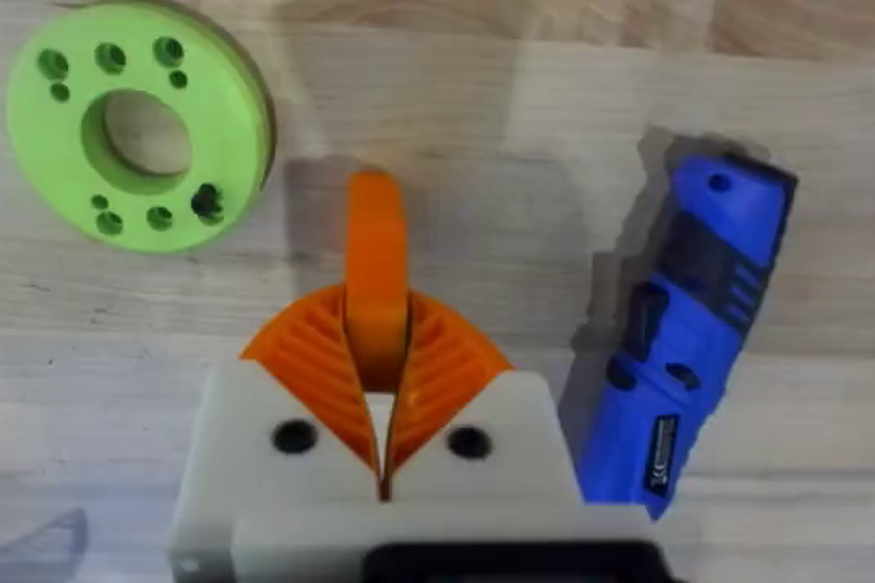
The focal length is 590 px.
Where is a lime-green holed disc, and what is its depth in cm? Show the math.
Position in the image: (115, 47)
Edge pixels: (10, 128), (271, 128)
Apparent size = 271 − 10 = 261 px
Actual size ≈ 8.8 cm
Distance = focal length × actual size / apparent size = 590 × 8.8 / 261 = 19.9 cm
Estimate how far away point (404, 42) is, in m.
0.21
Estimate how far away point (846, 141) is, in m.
0.24
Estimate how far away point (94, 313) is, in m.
0.26
